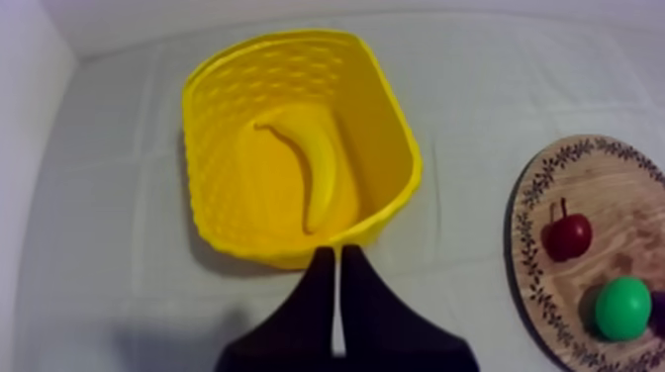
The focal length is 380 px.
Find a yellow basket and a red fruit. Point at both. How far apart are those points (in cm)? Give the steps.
Yellow basket: at (308, 66), depth: about 39.9 cm
Red fruit: at (569, 235), depth: about 34.6 cm
Difference in the image plane: about 33.1 cm
Depth difference = 39.9 - 34.6 = 5.3 cm
Total distance = sqrt(difference in the image plane^2 + depth difference^2) = sqrt(33.1^2 + 5.3^2) = 33.5 cm
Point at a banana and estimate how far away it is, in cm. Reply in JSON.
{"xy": [301, 121], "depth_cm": 44.5}
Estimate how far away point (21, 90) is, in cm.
43.9
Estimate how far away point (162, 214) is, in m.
0.421
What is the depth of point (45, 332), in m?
0.349
